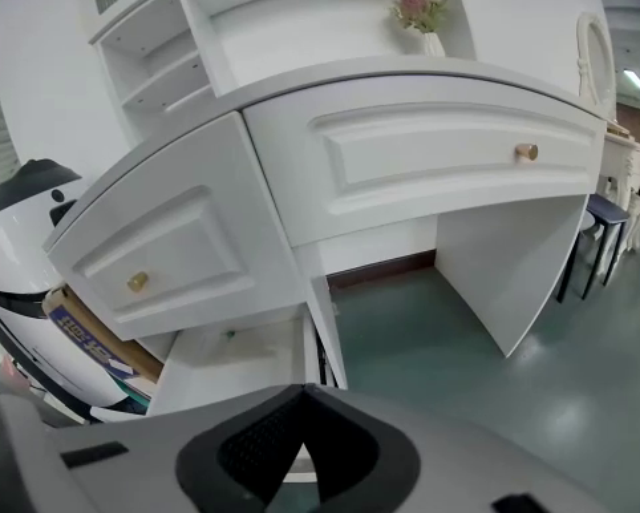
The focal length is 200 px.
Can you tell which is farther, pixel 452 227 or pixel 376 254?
pixel 376 254

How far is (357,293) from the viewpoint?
1007 mm

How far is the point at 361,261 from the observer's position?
100.3cm

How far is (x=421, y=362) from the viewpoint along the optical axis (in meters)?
0.63

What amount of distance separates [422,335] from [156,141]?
91.3 cm

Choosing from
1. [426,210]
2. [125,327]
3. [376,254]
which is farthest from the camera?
[376,254]

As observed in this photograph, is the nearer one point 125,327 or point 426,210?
point 426,210

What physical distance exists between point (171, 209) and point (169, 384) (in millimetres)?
372

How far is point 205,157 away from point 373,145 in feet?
0.50

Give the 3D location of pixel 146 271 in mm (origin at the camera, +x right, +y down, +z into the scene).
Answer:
(-218, 12, 202)

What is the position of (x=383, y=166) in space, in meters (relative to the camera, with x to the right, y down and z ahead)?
(0.062, -0.089, 0.191)

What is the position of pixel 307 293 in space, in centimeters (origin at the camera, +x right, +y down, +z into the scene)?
(-1.7, 4.9, 26.7)

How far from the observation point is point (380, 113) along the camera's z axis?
0.17 m

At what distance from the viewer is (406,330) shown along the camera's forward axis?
0.76 m

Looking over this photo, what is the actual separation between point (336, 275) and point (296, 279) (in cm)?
80.6

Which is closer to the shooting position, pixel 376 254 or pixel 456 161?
pixel 456 161

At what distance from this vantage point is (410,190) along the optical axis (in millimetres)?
208

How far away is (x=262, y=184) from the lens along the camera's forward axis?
0.18 metres

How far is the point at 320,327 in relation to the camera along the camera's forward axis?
308 mm

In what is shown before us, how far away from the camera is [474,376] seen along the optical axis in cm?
53.1

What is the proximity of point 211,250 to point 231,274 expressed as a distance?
38 mm

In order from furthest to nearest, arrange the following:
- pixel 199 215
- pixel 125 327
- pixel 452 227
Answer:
pixel 452 227, pixel 125 327, pixel 199 215

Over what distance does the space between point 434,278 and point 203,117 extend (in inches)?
43.34
